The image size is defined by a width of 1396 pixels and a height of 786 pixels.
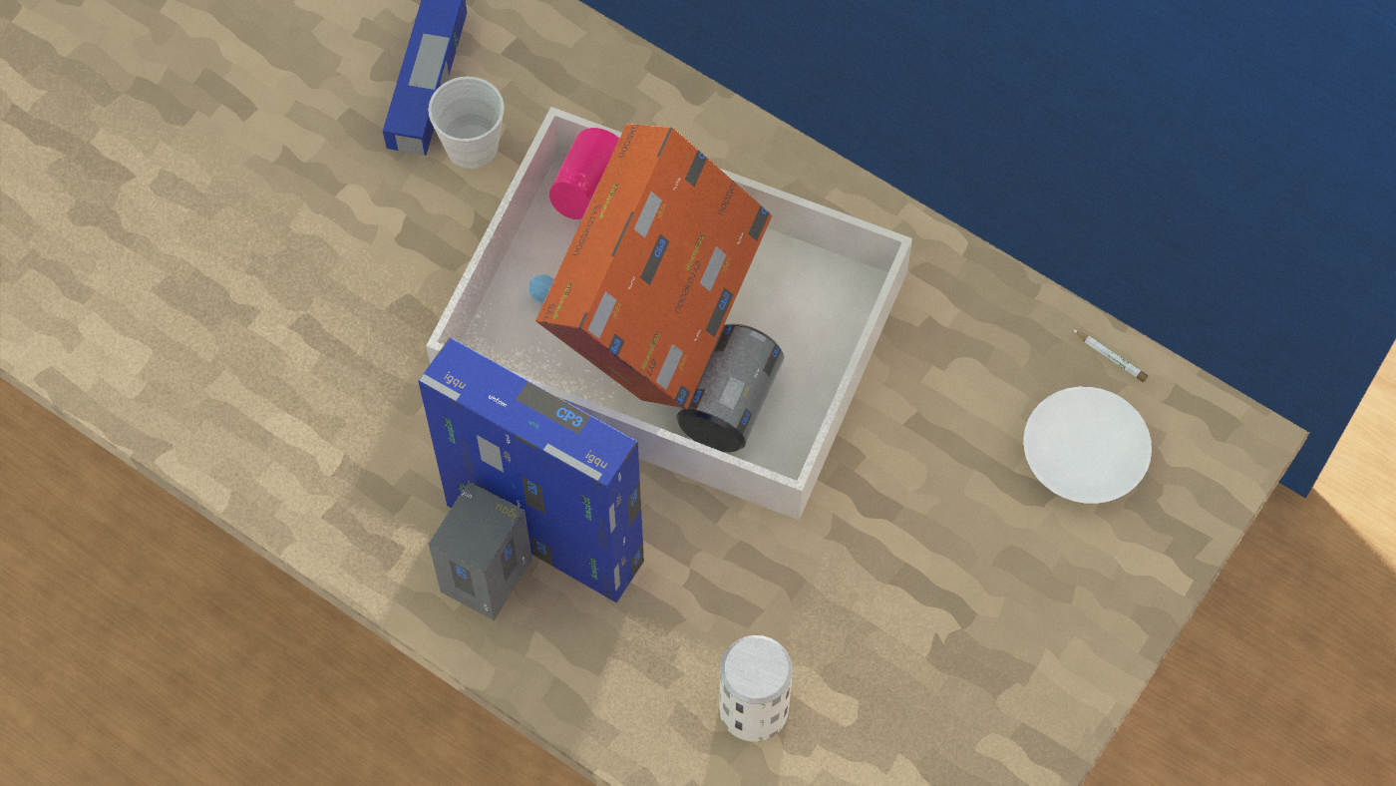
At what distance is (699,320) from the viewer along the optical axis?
246.5 centimetres

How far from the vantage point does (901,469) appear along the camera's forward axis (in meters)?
2.51

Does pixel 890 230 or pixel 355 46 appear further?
pixel 355 46

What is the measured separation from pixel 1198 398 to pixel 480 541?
0.75 metres

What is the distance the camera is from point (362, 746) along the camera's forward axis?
10.637ft

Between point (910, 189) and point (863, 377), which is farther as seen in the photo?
point (910, 189)

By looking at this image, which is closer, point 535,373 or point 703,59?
point 535,373

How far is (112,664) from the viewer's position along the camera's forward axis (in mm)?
3289

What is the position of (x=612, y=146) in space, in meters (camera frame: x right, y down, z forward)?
(-0.087, -0.253, 2.579)

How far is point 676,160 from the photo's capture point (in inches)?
95.00

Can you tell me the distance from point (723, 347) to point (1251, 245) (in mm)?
813

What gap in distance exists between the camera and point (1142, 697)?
3271 mm

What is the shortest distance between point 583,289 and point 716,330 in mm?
172

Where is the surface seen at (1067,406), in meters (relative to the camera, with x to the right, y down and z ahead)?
(0.371, 0.014, 2.529)

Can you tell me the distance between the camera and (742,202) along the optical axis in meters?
2.49

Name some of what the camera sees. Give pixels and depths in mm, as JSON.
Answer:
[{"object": "box", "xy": [655, 265], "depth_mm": 2411}]

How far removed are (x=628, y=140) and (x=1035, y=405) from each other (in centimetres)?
49.4

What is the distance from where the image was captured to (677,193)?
2.42 m
